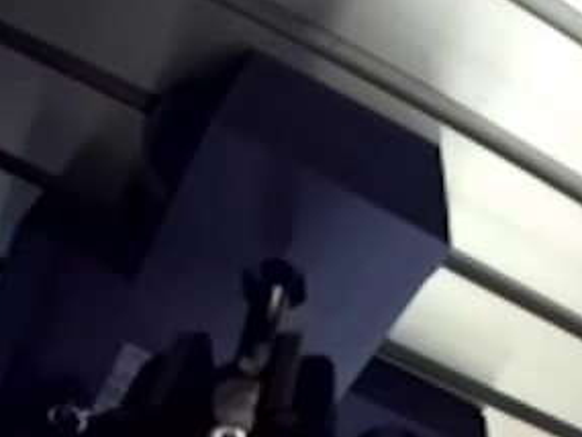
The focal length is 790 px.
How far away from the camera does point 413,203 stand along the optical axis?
0.225 meters

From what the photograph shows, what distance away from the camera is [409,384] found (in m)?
0.317

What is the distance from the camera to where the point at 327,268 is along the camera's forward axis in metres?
0.222

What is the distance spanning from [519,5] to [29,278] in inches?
7.94

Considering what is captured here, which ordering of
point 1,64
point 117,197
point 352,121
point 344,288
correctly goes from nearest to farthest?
point 344,288, point 352,121, point 1,64, point 117,197

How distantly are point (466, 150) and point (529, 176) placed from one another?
0.026 metres

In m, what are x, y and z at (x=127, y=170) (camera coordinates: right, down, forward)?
(-0.063, -0.019, 0.296)

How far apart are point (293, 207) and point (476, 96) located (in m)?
0.088

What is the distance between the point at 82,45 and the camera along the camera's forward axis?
10.76 inches

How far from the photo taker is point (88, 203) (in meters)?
0.301

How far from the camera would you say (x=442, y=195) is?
239 mm

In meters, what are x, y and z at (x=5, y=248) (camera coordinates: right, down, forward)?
(-0.123, 0.011, 0.320)

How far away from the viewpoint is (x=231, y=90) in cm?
22.7

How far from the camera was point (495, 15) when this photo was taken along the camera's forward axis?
249 mm

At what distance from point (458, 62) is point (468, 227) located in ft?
0.212

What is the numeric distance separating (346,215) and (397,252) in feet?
0.059

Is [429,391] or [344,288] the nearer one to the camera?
[344,288]

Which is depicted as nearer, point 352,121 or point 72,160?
point 352,121

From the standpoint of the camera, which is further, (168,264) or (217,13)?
(217,13)

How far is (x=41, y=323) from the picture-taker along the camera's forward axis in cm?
32.3

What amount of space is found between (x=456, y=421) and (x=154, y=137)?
167 millimetres

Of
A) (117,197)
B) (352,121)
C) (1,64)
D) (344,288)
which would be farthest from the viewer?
(117,197)

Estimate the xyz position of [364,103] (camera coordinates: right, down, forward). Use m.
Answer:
(0.025, -0.040, 0.270)
